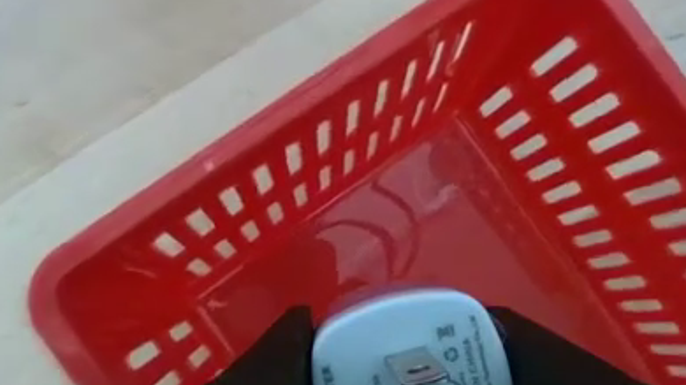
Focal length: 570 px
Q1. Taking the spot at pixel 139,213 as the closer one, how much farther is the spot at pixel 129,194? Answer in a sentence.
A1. The spot at pixel 129,194 sits 2.1 in further back.

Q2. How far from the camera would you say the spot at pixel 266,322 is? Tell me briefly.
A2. About 5.6 in from the camera.

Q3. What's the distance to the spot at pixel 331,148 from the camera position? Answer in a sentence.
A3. It's 4.6 in away.

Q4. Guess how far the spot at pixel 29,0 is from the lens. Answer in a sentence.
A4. The spot at pixel 29,0 sits about 5.8 in away.

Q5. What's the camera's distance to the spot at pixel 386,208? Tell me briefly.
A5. Maybe 5.9 in.

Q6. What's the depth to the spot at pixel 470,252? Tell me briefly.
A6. Somewhere near 6.0 in.

